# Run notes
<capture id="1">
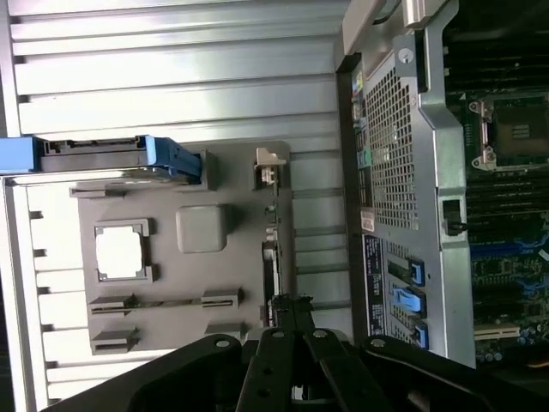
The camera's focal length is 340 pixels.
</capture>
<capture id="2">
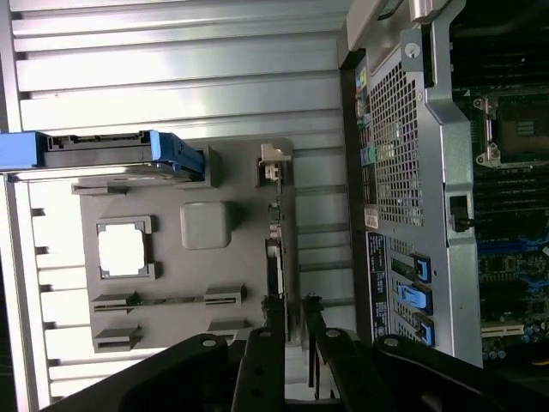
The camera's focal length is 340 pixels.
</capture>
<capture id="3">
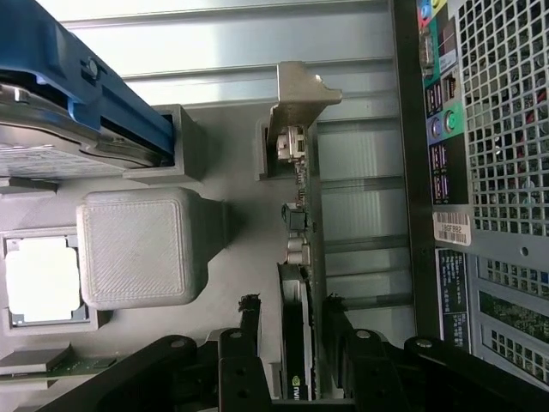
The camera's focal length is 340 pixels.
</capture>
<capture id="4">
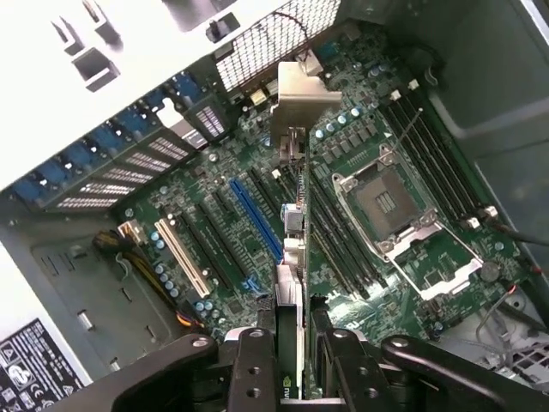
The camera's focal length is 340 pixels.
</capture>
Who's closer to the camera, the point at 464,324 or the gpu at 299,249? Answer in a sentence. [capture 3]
It looks like the gpu at 299,249 is nearer.
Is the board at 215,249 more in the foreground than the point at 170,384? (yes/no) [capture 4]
No
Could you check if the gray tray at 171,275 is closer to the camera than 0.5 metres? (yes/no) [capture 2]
Yes
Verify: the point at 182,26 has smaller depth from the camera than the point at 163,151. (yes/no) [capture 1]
No
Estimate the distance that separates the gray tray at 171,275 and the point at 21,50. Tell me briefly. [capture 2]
Around 0.282 metres, point to point.
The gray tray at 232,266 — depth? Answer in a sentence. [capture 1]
The gray tray at 232,266 sits about 0.349 metres away.
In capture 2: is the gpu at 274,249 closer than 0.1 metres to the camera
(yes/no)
No
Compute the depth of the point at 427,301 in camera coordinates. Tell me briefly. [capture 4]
0.339 metres or so.
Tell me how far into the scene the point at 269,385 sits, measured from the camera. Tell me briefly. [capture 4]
Around 0.078 metres.
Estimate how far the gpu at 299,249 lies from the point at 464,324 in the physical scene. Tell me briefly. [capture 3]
Somewhere around 0.137 metres.
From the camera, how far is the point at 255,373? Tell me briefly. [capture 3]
Somewhere near 0.082 metres.
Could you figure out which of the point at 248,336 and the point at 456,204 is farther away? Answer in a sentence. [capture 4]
The point at 456,204, it's more distant.
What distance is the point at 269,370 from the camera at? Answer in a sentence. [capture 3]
I'd say 0.220 metres.
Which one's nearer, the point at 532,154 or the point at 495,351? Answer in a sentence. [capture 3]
Pretty sure it's the point at 532,154.
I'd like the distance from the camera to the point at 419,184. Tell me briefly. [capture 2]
About 0.216 metres.
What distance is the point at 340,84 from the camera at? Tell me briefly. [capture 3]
0.224 metres.
